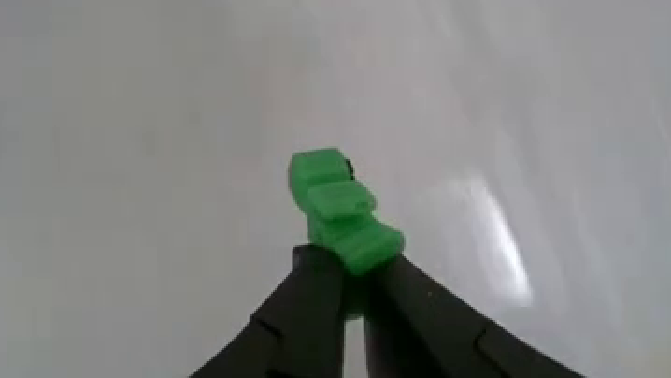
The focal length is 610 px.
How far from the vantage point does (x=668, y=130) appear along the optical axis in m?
0.225

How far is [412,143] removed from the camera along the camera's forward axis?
0.766 feet

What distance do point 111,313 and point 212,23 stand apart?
0.125 meters

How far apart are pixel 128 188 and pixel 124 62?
0.054 meters

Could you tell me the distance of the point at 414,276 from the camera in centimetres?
9.3

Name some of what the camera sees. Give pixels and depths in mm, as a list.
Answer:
- small green trinket (335, 208): 108 mm

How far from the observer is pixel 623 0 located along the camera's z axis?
233mm

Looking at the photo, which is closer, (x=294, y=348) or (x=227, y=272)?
(x=294, y=348)

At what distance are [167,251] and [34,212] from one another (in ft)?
0.201

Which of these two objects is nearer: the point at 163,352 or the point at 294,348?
the point at 294,348

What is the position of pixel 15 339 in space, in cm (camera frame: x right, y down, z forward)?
(-12.9, 6.1, 23.8)

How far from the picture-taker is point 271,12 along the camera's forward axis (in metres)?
0.247

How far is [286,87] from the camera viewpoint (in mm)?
242

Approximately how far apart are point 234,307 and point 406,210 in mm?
75

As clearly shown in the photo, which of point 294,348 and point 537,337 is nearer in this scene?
point 294,348

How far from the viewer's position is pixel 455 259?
22.6 centimetres

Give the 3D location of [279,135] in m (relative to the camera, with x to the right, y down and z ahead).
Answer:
(-0.022, -0.021, 0.239)

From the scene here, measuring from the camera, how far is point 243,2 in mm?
249
